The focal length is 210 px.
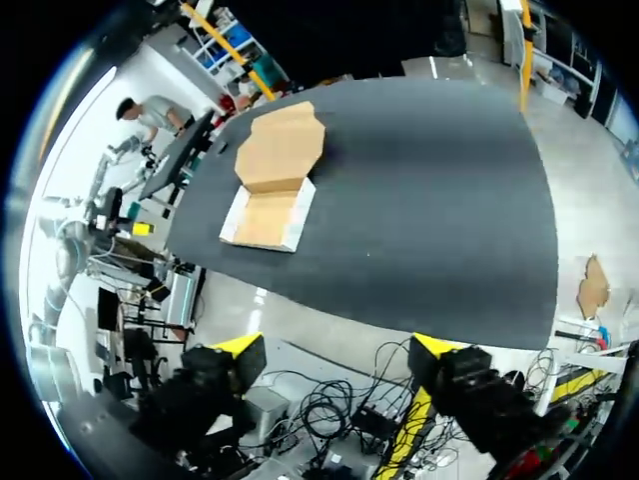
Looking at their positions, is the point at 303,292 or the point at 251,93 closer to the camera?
the point at 303,292

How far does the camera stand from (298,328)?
1.160 meters

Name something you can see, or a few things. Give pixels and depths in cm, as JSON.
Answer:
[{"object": "box", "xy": [269, 215], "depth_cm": 44.4}]

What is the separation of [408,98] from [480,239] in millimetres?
418

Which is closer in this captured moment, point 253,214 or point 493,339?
point 493,339

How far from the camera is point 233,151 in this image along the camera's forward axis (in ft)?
2.115

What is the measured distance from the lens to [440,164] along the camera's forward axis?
330 millimetres

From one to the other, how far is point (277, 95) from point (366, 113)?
253.7 cm

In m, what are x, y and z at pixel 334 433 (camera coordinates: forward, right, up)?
(0.780, 0.005, -0.898)

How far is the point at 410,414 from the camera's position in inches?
28.91

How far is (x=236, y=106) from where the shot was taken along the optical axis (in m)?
2.439

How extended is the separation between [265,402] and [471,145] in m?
1.274

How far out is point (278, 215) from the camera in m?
0.433

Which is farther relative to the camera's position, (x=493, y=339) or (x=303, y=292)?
(x=303, y=292)

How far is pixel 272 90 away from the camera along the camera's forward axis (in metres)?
2.099

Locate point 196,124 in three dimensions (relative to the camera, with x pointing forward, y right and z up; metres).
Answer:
(1.179, -1.128, 1.077)

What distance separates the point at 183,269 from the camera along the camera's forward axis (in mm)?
1566

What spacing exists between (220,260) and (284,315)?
827mm
